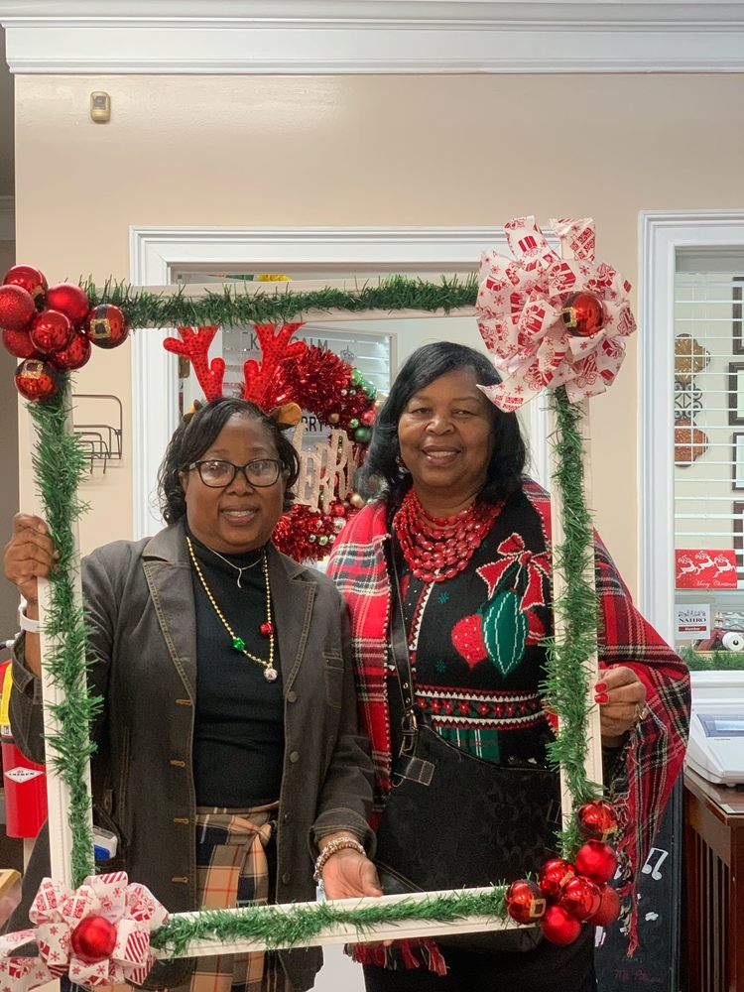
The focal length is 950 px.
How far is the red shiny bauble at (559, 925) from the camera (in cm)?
118.4
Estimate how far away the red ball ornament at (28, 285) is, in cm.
114.9
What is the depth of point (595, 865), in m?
1.207
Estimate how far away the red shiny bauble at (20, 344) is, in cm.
114.3
